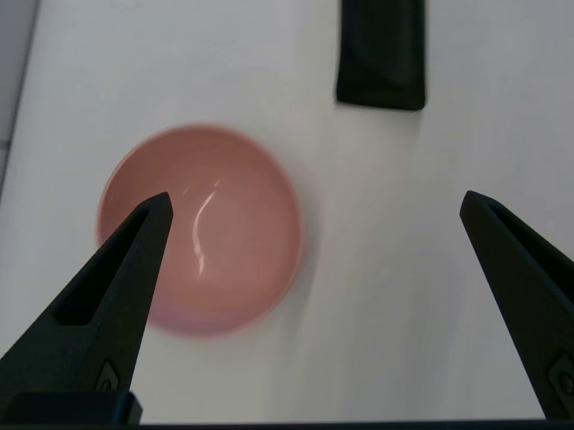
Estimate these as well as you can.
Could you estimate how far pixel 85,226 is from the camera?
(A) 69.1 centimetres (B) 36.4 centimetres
B
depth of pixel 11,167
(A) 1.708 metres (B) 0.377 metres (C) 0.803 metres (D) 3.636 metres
B
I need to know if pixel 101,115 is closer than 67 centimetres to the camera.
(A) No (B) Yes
B
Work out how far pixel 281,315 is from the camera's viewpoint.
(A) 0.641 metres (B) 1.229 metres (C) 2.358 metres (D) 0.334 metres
D
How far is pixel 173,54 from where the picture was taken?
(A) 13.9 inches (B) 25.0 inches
A
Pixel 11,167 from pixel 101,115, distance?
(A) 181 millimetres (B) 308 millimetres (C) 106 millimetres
C
